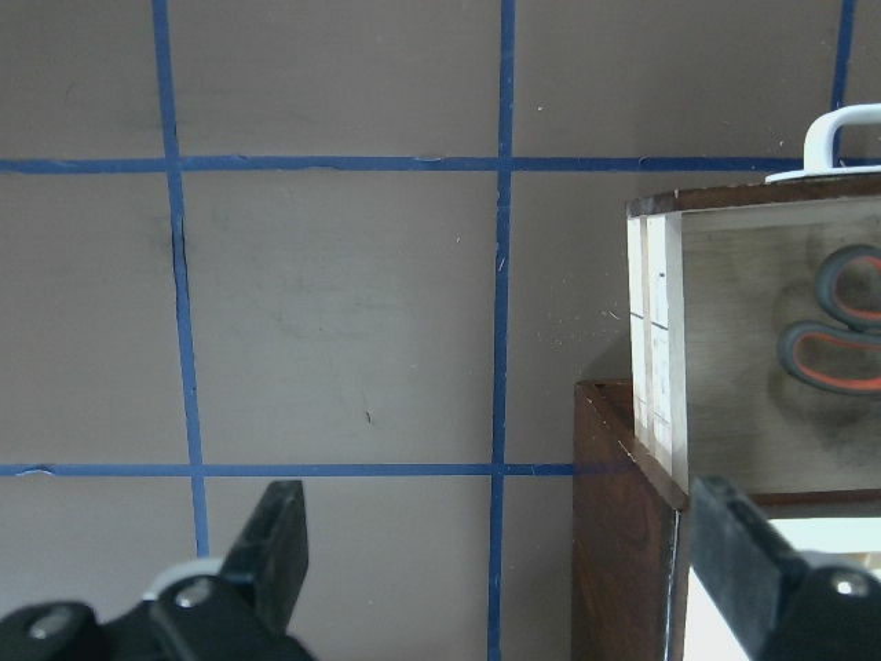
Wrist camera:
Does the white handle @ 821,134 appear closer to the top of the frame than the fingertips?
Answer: yes
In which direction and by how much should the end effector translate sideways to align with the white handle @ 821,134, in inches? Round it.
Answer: right: 7
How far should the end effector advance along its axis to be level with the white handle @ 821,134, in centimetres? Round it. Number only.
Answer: 19
